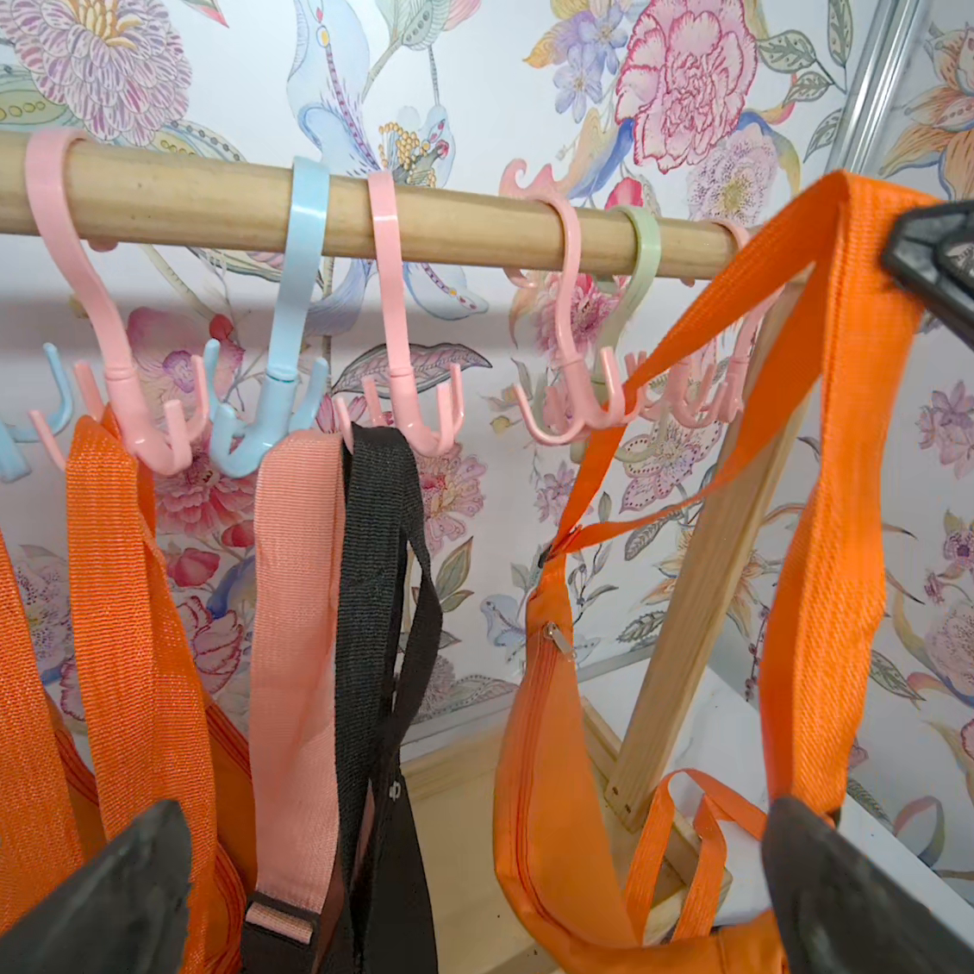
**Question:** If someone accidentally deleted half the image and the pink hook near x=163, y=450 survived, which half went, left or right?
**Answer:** Right

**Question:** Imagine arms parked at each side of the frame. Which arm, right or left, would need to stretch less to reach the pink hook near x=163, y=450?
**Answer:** Left

